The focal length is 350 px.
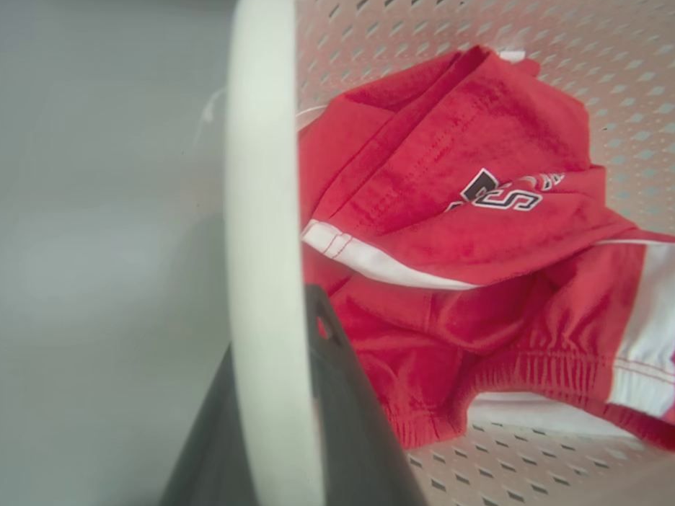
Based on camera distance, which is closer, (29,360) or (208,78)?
(29,360)

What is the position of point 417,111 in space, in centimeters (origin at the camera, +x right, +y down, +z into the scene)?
(3.9, -7.1, 18.4)

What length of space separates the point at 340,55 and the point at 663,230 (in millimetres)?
234

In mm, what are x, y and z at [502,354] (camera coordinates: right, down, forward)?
(76, 48, 171)

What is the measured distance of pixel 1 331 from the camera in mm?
168

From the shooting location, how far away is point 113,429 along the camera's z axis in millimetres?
183

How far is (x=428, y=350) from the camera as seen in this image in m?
0.187

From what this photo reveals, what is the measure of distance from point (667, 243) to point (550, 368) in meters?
0.074

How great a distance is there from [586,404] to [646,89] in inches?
7.65

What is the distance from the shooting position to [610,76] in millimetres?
233

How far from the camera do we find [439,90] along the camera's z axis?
18.2cm

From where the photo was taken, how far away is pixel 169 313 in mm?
198

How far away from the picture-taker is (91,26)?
181 millimetres

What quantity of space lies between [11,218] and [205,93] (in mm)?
133

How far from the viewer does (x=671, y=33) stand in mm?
199

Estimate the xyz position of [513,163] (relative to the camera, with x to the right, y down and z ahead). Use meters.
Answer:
(0.087, -0.044, 0.187)

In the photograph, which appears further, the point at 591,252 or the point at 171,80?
the point at 171,80

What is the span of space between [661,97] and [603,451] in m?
0.210

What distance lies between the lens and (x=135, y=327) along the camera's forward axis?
0.191m

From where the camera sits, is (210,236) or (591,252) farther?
(210,236)

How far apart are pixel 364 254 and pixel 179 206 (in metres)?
0.118
